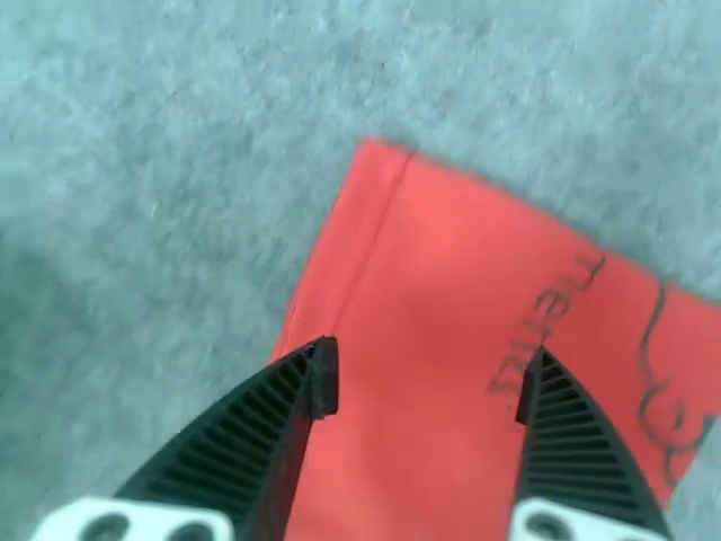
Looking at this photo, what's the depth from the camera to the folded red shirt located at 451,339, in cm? approx. 18.7 cm
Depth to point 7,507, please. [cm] approx. 18.6 cm
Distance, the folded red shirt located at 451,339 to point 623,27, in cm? approx. 12.5 cm
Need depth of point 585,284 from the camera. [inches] approx. 7.5 in
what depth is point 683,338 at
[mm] approx. 196 mm
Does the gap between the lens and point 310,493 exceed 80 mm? yes
